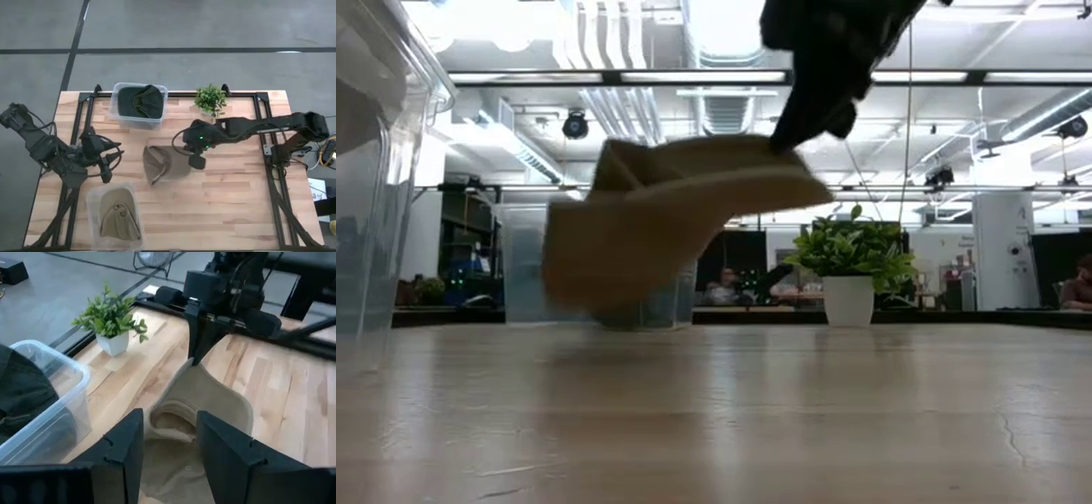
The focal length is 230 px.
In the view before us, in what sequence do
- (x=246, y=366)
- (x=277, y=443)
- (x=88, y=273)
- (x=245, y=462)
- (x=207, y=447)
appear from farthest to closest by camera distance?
(x=88, y=273), (x=246, y=366), (x=277, y=443), (x=207, y=447), (x=245, y=462)

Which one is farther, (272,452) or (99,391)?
(99,391)

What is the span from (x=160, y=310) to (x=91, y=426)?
50.2 cm

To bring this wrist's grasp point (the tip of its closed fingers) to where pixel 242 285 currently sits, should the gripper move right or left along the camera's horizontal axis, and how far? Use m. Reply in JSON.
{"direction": "right", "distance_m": 0.099}

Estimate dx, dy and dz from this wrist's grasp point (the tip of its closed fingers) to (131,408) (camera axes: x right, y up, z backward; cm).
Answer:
(-8.4, -4.8, -39.6)

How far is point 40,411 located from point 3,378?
3.61 inches

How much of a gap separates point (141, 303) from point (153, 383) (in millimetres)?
383

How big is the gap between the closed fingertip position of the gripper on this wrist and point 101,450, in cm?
5.0

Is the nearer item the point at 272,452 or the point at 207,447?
the point at 272,452

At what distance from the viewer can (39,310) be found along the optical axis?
2.45 meters

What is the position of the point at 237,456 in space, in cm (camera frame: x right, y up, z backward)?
(2.0, -2.3, -6.8)

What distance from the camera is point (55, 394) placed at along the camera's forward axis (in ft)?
1.47

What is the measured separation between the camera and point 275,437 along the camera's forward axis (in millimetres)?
484

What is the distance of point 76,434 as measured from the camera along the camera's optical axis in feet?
1.35

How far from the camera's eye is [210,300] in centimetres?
29.9

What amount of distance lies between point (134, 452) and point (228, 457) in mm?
31

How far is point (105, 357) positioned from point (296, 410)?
494 mm

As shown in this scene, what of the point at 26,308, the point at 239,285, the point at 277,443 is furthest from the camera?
the point at 26,308

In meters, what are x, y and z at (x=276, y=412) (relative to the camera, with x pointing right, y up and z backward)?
(0.245, -0.078, -0.532)

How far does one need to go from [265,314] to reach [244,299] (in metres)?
0.04

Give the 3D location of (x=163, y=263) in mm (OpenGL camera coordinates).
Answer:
(-84, 1688, -3360)

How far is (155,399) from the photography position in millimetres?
529

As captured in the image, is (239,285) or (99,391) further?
(99,391)

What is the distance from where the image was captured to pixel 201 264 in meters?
3.52

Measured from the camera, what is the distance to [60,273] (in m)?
3.17

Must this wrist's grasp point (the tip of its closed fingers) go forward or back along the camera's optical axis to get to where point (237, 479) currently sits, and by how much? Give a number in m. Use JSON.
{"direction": "back", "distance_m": 0.041}

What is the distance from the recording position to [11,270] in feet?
9.24
